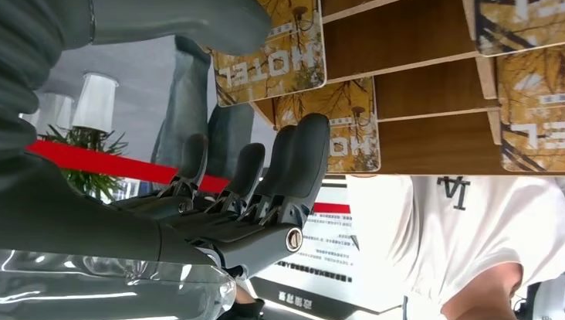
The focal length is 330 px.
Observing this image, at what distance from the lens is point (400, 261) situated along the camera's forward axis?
0.682 m

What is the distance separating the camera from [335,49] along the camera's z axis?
0.127 meters

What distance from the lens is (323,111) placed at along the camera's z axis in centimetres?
15.3

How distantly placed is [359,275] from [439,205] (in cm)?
439.8

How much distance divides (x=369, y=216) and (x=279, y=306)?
4.936 metres

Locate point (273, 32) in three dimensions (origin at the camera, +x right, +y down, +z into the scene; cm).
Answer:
(-0.3, -4.5, 11.7)

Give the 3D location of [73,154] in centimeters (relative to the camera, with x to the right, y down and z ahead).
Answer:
(-47.1, -1.3, 72.6)

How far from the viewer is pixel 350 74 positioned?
0.123 meters

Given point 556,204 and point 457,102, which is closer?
point 457,102

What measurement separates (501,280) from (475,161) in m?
0.645

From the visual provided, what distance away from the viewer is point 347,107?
5.72 inches

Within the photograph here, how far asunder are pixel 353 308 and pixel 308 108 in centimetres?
503.6

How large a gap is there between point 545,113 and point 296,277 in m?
5.352

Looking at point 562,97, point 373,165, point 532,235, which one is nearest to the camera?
point 562,97

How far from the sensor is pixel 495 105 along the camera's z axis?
114 millimetres

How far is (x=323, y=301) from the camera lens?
4.874 metres

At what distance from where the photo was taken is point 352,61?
0.402 ft

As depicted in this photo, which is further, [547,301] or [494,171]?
[547,301]

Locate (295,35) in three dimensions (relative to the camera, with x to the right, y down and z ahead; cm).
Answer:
(0.4, -4.2, 11.2)

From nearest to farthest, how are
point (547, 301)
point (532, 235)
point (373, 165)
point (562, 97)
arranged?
1. point (562, 97)
2. point (373, 165)
3. point (532, 235)
4. point (547, 301)

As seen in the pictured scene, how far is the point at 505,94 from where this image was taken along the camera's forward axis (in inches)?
4.40

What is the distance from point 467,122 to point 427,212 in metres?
0.558

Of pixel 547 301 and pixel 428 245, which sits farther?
pixel 547 301
